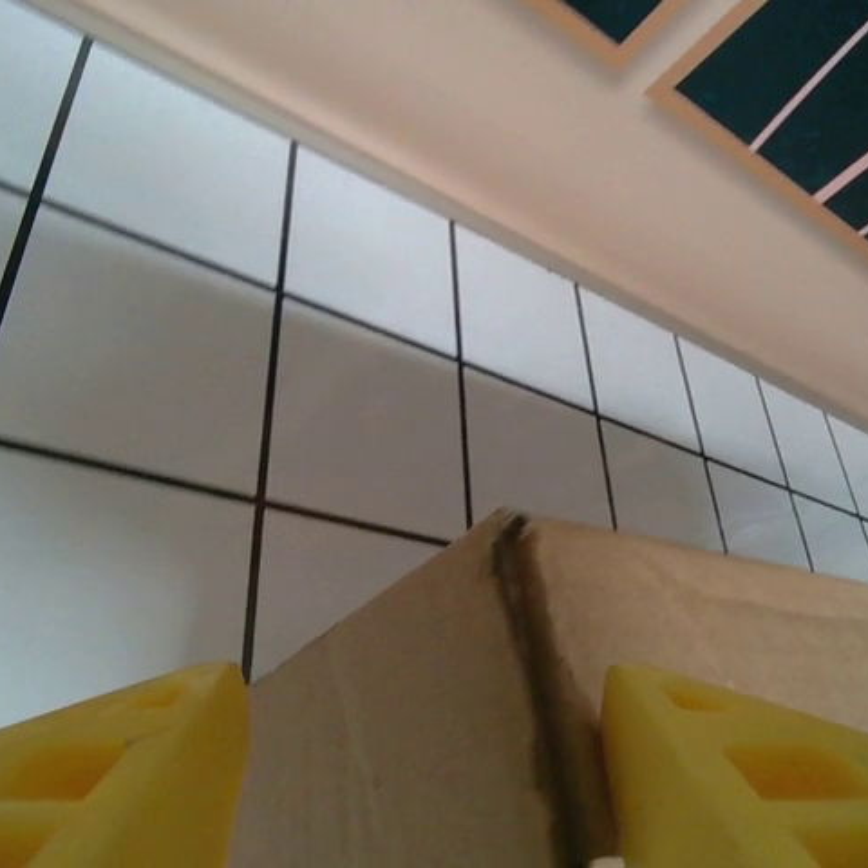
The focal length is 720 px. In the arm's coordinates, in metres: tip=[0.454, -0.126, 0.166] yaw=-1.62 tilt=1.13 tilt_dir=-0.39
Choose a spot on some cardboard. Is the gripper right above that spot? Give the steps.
Cardboard: pixel (425, 736)
Spot straight below the gripper: (104, 796)
Error right in the picture: about 0.012 m
Error up in the picture: about -0.001 m
Picture right, in the arm's axes = (cos(yaw), sin(yaw)) = (cos(-1.62), sin(-1.62)) = (-0.049, -0.999)
Picture up, in the arm's axes = (-sin(yaw), cos(yaw)) = (0.999, -0.049)
Move = error right * picture right + error up * picture up = 0.012 * (-0.049, -0.999) + (-0.001) * (0.999, -0.049) = (-0.002, -0.012) m
New position = tip + move = (0.454, -0.126) + (-0.002, -0.012) = (0.452, -0.138) m
Distance to move = sqrt((-0.002)^2 + (-0.012)^2) = 0.012 m
Lined up (within 0.02 m)? 0.012 < 0.02, so yes
